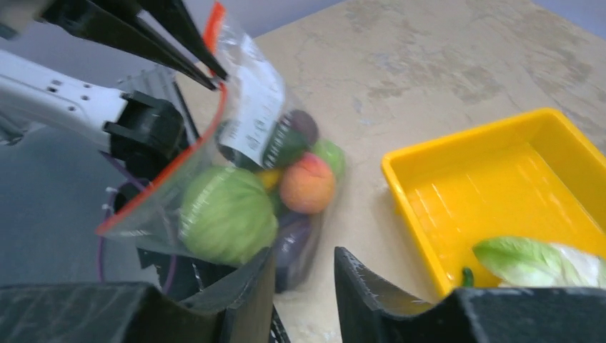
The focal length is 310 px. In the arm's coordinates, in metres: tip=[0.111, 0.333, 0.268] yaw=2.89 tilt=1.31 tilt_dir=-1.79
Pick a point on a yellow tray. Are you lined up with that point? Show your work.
Yellow tray: at (506, 178)
Where the gripper would land if lowered straight down: (334, 324)
Error right in the image ≈ 0.246 m
Error up in the image ≈ 0.174 m
Image right, in the arm's axes = (cos(yaw), sin(yaw)) = (cos(2.89), sin(2.89)) = (-0.969, 0.249)
Image up, in the arm's axes = (-sin(yaw), cos(yaw)) = (-0.249, -0.969)
Move = error right × image right + error up × image up = 0.246 × (-0.969, 0.249) + 0.174 × (-0.249, -0.969) = (-0.282, -0.107) m
New position = tip + move = (0.111, 0.333) + (-0.282, -0.107) = (-0.171, 0.226) m
Distance to move = √((-0.282)² + (-0.107)²) = 0.302 m
Lined up (within 0.02 m)? 0.302 ≥ 0.02, so no
